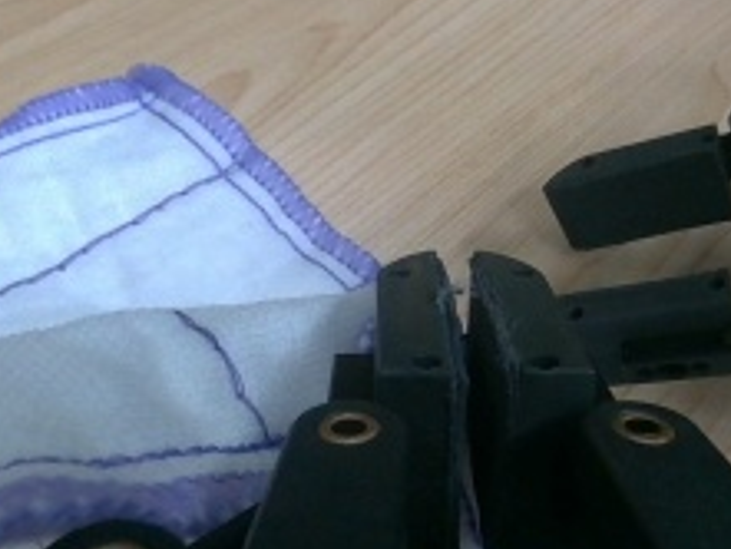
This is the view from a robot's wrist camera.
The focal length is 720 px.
The depth of pixel x=305, y=47 is 22.3 centimetres.
Pixel x=593, y=104 is at a depth of 23.0 centimetres.
Pixel x=47, y=329 sits 15.5 centimetres from the camera.
The distance from the camera to pixel x=603, y=544 is 6.7 centimetres.
The distance between the lens and pixel x=8, y=524 is 12.4 centimetres.
The estimated depth of pixel x=167, y=160 from the camera is 18.7 centimetres.
In this image, the depth of pixel x=679, y=405 is roughly 17.4 centimetres.
Measured point to point, pixel x=47, y=329 and pixel x=679, y=405 are 14.8 centimetres apart.
